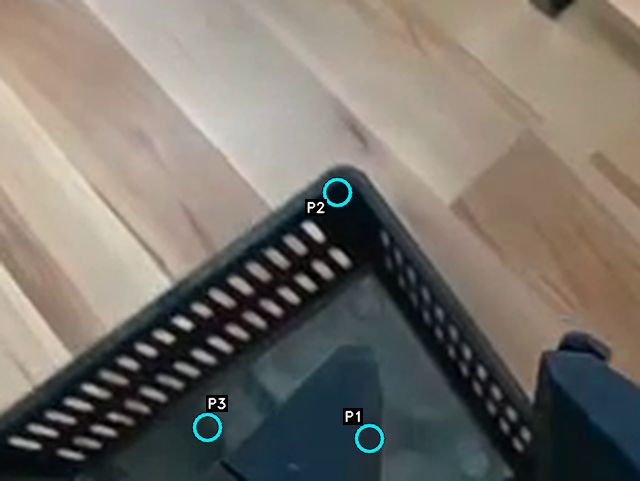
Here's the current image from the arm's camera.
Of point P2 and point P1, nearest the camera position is point P1.
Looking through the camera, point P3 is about 31.9 cm away.
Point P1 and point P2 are 19.4 cm apart.
